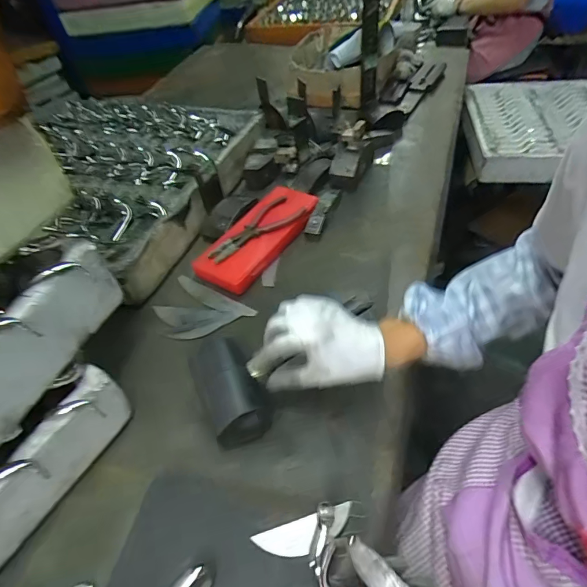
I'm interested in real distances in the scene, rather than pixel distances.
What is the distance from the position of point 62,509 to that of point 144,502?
89 millimetres

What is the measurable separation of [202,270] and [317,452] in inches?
12.89

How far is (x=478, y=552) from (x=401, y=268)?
16.16 inches

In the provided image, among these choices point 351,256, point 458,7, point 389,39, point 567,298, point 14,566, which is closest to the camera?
point 567,298

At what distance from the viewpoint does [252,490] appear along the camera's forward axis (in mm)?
427

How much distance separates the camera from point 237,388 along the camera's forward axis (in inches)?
17.11

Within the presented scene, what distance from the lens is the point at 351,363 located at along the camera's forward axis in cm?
39.6

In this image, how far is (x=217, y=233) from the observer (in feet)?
2.366

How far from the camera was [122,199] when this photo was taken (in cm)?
71.1

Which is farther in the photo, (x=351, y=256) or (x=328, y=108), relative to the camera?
(x=328, y=108)

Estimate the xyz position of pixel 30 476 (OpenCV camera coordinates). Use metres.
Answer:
(-0.257, 0.179, 0.389)

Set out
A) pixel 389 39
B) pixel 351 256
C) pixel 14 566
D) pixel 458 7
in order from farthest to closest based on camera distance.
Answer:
pixel 458 7 > pixel 389 39 > pixel 351 256 > pixel 14 566

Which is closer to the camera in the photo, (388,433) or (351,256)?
(388,433)

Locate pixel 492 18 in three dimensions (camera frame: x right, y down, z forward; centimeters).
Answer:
(80.4, -111.0, 160.8)

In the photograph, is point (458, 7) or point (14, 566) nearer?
point (14, 566)

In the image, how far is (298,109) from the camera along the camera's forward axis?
89.4cm

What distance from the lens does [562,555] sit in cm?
30.3

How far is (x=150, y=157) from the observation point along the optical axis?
2.667ft

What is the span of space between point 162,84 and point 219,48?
0.315 metres

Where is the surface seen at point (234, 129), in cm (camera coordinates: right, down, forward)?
(-13.6, -37.7, 91.8)

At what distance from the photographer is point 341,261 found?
669mm

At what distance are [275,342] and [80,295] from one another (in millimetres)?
202

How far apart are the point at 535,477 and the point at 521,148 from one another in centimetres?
118.4
